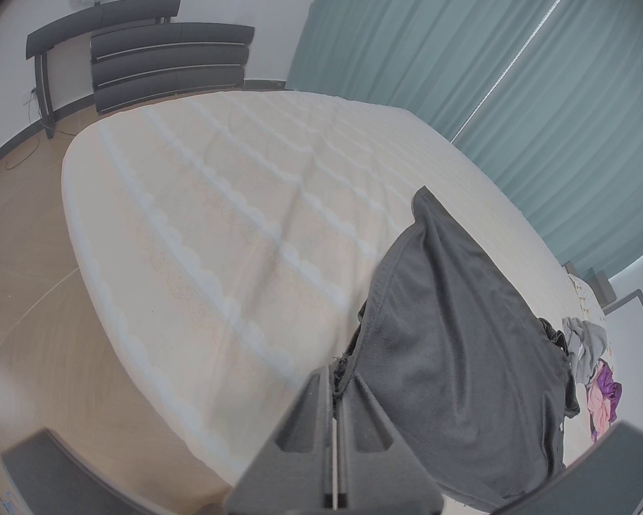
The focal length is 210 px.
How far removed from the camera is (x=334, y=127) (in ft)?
1.335

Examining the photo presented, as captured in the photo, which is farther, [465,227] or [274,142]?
[465,227]

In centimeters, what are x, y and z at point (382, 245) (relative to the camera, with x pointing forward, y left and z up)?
(24.2, -7.3, 1.4)

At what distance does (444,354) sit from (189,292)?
24.1 centimetres

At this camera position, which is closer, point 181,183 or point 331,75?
point 181,183

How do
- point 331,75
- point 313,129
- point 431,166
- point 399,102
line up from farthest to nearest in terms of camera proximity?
point 331,75, point 399,102, point 431,166, point 313,129

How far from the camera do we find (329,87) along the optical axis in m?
1.505

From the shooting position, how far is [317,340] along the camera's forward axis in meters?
0.158

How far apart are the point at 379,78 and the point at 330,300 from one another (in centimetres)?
178.5

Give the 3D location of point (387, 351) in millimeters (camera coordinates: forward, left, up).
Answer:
(160, -55, -79)

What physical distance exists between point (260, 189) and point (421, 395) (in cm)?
26.4

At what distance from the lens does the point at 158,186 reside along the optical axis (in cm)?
18.2

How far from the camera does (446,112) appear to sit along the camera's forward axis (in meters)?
1.092

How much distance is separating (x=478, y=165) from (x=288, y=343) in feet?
5.367

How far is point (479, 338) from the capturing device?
20.5 centimetres

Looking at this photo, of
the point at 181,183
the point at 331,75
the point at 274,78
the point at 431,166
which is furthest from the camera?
the point at 274,78

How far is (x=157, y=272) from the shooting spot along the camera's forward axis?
0.466 feet

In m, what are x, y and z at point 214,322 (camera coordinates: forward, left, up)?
(0.140, 0.079, -0.047)

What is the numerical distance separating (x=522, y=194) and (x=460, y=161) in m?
0.786

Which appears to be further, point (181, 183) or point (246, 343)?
point (181, 183)

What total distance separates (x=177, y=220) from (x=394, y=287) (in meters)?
0.219

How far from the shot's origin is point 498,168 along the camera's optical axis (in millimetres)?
1057

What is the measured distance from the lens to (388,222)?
27.4cm
